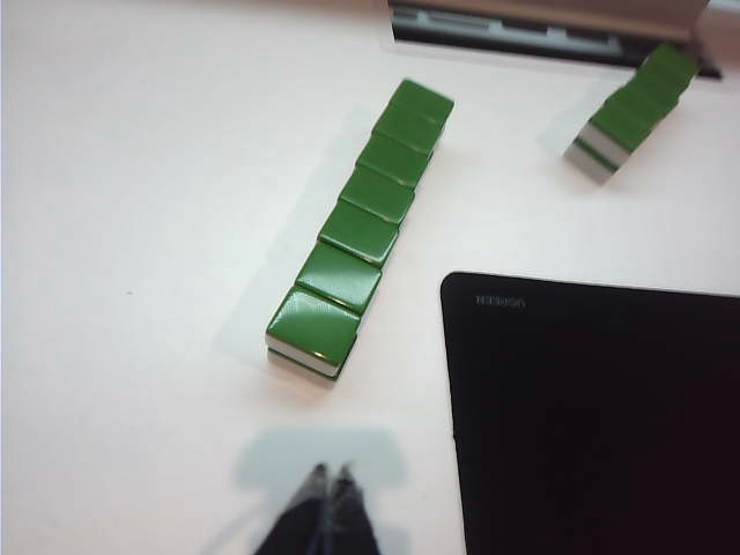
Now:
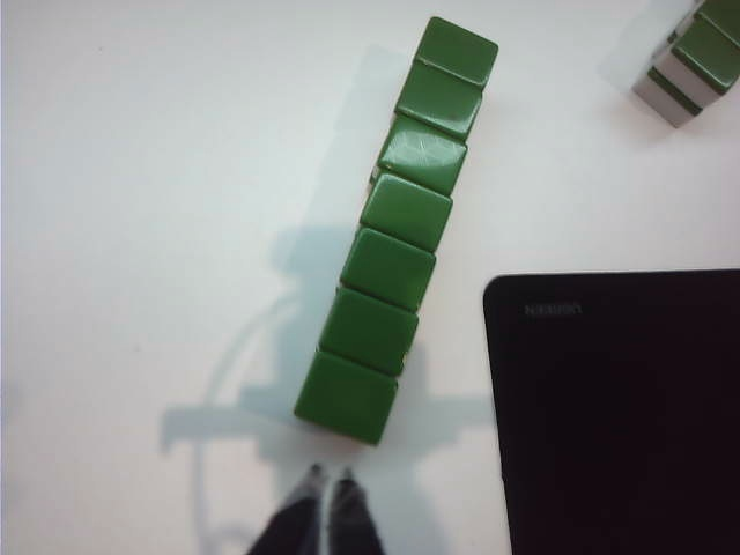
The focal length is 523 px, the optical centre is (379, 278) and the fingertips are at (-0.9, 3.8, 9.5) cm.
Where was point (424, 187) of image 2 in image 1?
[392, 181]
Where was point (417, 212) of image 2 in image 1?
[385, 196]
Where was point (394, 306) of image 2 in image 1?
[361, 260]
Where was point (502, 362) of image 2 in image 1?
[455, 339]
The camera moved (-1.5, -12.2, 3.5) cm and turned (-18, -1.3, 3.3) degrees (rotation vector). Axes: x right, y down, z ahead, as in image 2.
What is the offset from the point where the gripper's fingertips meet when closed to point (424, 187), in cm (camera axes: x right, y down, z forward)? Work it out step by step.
Same point in image 1: (392, 181)
Lens distortion: small
Without the rotation = (392, 181) rotated by (18, 1.3, -3.3) degrees = (395, -7)
Disparity in y = -7 - 187 = -194 px
Pixels from centre = -7 - 278 = -285 px
Depth = (focal length * move down - pixels from centre * move ahead) / disparity = (523 * (-12.2) - (-285) * 3.5) / (-194) = (-6380.6 - (-997.5)) / (-194) = -5383.1 / (-194) = 27.7 cm
Right of the camera = (x - centre x) * depth / focal length = (424 - 379) * 27.7 / 523 = 2.4 cm
Down from the camera = (y - centre y) * depth / focal length = (187 - 278) * 27.7 / 523 = -4.8 cm
Offset = (right, down, depth) - fingertips = (2.4, -4.8, 27.7) - (-0.9, 3.8, 9.5) = (3.3, -8.6, 18.2) cm
Between the fingers? no
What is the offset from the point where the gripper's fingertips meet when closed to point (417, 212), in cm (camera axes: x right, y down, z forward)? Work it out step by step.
Same point in image 1: (385, 196)
Lens distortion: small
Without the rotation = (385, 196) rotated by (18, 1.3, -3.3) degrees = (388, 12)
Disparity in y = 12 - 212 = -200 px
Pixels from centre = 12 - 278 = -266 px
Depth = (focal length * move down - pixels from centre * move ahead) / disparity = (523 * (-12.2) - (-266) * 3.5) / (-200) = (-6380.6 - (-931)) / (-200) = -5449.6 / (-200) = 27.2 cm
Right of the camera = (x - centre x) * depth / focal length = (417 - 379) * 27.2 / 523 = 2.0 cm
Down from the camera = (y - centre y) * depth / focal length = (212 - 278) * 27.2 / 523 = -3.4 cm
Offset = (right, down, depth) - fingertips = (2.0, -3.4, 27.2) - (-0.9, 3.8, 9.5) = (2.9, -7.2, 17.7) cm
Between the fingers? no
